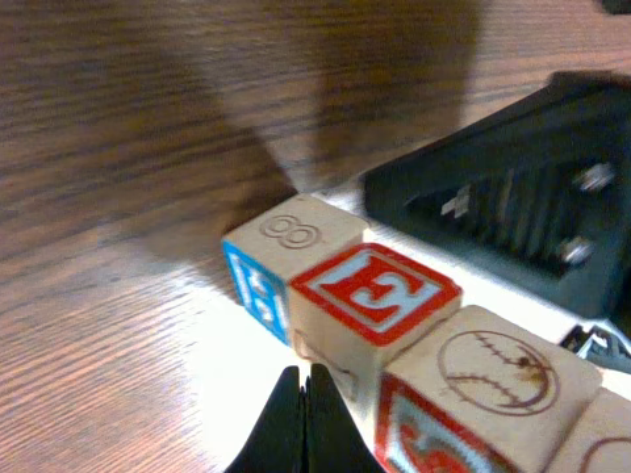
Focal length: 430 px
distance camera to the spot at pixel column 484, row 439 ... 70 millimeters.
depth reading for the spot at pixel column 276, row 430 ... 66 millimeters.
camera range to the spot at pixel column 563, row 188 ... 121 millimeters.
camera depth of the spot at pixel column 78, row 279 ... 99 millimeters.
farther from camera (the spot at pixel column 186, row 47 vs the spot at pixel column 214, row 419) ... The spot at pixel column 214, row 419.
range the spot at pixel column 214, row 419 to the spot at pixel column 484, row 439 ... 105 millimeters.
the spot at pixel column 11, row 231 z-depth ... 87 millimeters.
